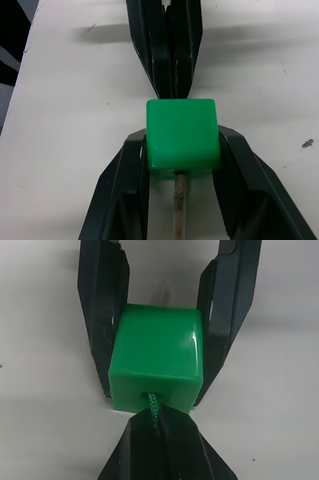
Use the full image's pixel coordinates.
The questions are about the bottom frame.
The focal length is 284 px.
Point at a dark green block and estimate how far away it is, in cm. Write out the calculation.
Pixel: (158, 358)
Edge pixels: (111, 358), (202, 358)
Size in the image = 202 - 111 = 91 px
Real size ≈ 2.9 cm
Distance from the camera = focal length * real size / size in the image = 284 * 2.9 / 91 = 9.1 cm
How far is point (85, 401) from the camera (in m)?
0.114
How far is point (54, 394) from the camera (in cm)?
11.5
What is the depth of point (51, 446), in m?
0.105
